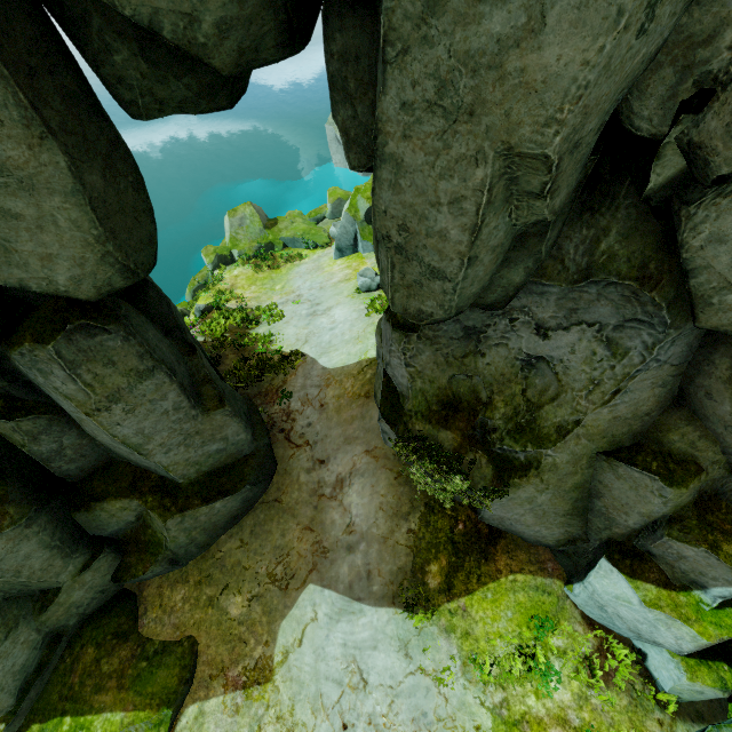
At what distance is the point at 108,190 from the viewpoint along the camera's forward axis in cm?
507

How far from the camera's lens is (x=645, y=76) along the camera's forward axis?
10.3ft

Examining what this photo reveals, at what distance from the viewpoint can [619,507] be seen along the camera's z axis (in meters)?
6.49

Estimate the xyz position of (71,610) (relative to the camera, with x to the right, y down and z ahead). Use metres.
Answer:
(-7.37, 6.11, 9.16)

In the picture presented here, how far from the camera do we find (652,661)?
7555 mm

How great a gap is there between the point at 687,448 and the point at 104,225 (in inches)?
371

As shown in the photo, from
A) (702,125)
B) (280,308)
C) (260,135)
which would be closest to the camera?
(702,125)

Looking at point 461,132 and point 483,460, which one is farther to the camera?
point 483,460

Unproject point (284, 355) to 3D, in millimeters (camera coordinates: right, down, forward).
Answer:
(-3034, -403, 13578)

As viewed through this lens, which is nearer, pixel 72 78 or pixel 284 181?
pixel 72 78

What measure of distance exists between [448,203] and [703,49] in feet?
6.97

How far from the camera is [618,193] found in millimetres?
4359

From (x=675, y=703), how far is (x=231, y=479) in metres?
10.9

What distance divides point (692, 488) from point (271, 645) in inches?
374

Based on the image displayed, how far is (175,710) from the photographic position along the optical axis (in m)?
8.32

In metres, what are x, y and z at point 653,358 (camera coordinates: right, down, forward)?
(4.16, -0.11, 5.29)

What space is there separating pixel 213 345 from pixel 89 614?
343 inches

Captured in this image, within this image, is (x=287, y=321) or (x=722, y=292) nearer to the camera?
(x=722, y=292)

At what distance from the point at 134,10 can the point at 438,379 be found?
6.16 meters

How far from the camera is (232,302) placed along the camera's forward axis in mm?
19312

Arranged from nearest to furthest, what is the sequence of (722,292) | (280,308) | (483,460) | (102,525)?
(722,292) → (483,460) → (102,525) → (280,308)

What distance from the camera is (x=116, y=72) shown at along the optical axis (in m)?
4.30

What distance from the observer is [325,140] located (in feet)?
211
